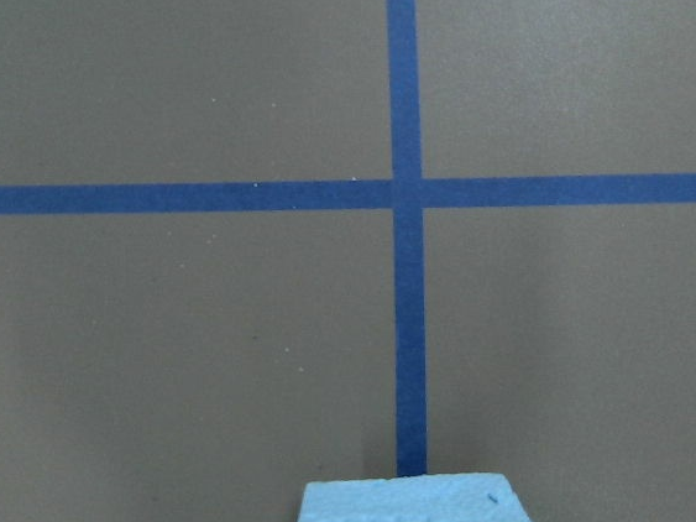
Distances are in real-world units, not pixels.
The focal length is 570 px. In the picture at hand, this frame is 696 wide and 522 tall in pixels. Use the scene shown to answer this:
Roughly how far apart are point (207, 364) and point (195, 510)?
0.05 metres

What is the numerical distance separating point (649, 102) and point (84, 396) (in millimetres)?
215

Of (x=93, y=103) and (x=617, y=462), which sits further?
(x=93, y=103)

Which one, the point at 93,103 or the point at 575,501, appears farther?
the point at 93,103

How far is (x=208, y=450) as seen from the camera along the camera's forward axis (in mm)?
190

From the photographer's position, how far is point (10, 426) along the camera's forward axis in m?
0.19

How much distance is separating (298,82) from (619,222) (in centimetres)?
11.9

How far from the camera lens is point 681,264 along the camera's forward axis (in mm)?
186

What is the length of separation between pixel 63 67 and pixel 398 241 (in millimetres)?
133

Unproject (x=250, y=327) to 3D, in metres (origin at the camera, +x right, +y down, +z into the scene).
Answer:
(-0.033, 0.022, 0.192)

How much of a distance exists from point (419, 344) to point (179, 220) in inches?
3.61

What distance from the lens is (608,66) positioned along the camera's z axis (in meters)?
0.19

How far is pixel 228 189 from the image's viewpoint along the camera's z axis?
0.20 m

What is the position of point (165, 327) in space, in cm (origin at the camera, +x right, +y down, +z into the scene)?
(-6.2, 2.2, 19.4)

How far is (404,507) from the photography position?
0.15 metres

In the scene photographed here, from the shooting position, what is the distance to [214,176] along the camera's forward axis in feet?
0.65

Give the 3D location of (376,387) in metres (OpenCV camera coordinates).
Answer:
(0.009, 0.042, 0.188)

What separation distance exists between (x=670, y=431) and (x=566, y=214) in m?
0.08

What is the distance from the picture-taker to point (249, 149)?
0.20 meters

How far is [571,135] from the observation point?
191 millimetres
